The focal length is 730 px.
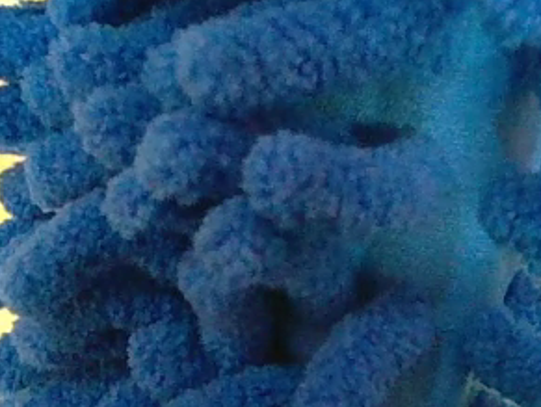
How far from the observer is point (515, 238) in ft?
0.267

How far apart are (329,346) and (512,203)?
0.084ft

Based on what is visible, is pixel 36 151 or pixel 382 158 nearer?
pixel 382 158

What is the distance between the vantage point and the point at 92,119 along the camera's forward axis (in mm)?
83

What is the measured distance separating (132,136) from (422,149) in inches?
1.23

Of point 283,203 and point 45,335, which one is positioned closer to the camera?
point 283,203

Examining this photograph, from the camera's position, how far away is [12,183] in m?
0.107

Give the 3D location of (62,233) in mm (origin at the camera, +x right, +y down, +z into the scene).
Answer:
(-24, 4, 86)

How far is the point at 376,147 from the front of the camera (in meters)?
0.074

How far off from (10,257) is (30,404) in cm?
2.2

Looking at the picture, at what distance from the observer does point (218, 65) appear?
0.071 meters

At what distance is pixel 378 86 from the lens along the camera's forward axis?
7.6 cm

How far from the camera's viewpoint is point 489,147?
80 millimetres

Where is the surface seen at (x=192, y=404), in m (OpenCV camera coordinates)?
(-0.009, 0.023, 0.081)

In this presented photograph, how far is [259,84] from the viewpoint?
0.234 feet

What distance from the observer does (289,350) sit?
3.26 inches

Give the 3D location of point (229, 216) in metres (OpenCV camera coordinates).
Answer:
(-0.004, 0.001, 0.075)

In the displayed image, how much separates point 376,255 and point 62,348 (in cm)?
4.2

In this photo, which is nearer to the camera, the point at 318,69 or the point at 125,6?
the point at 318,69
